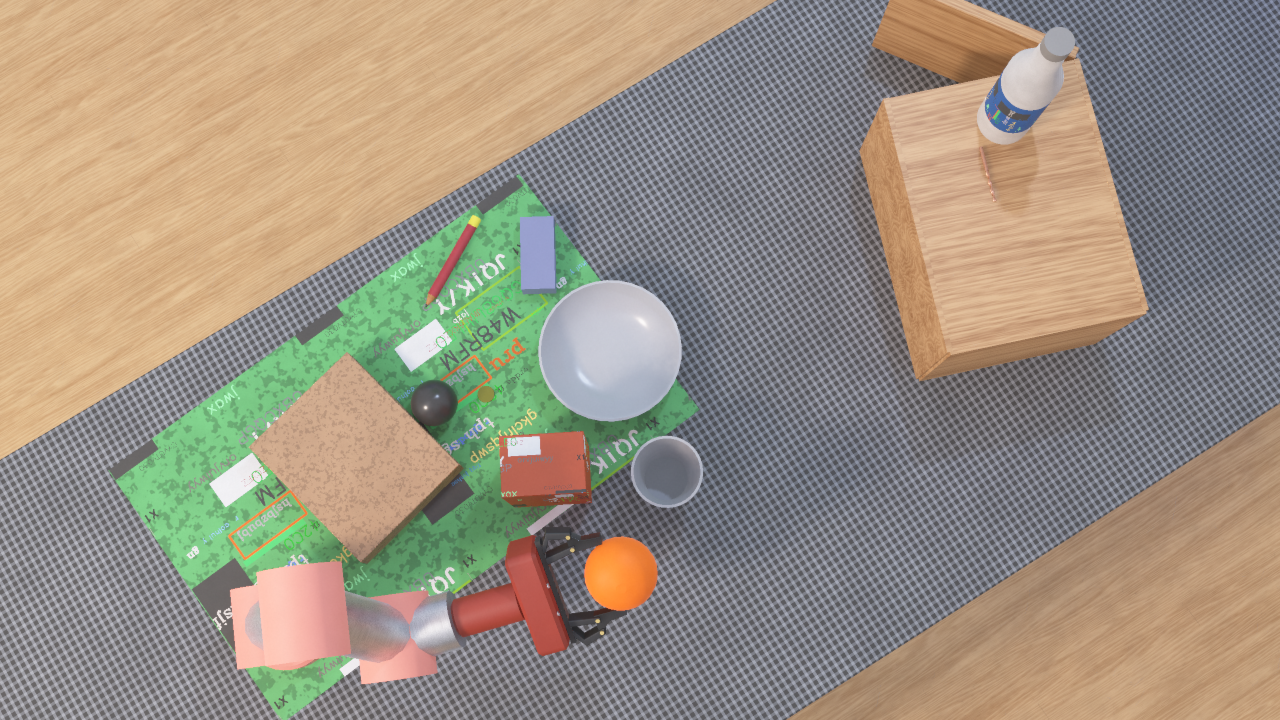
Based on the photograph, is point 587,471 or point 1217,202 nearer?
point 587,471

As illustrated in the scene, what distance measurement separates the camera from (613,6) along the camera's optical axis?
9.212 feet

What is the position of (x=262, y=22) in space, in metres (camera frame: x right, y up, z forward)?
(-0.726, 0.649, 2.807)

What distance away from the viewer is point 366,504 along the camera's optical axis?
1731 mm

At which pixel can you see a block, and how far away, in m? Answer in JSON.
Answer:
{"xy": [538, 255], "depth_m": 1.798}

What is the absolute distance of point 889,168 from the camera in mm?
1703

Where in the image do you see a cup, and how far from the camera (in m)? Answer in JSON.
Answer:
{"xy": [666, 471], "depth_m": 1.779}

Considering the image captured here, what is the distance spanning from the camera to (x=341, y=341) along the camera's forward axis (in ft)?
5.942

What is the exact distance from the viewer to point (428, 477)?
173.6cm

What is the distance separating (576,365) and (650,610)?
0.311 meters

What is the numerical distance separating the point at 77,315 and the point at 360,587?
1.240 meters

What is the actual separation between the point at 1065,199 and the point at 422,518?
2.760ft

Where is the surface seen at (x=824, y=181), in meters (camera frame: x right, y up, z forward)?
(0.233, 0.225, 1.843)

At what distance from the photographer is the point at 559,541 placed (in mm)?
1770

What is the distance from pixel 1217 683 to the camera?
258.8cm

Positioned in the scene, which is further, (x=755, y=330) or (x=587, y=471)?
(x=755, y=330)

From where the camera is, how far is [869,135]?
5.816ft

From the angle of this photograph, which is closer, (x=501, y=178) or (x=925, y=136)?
(x=925, y=136)

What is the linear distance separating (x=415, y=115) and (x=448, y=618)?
145.9cm
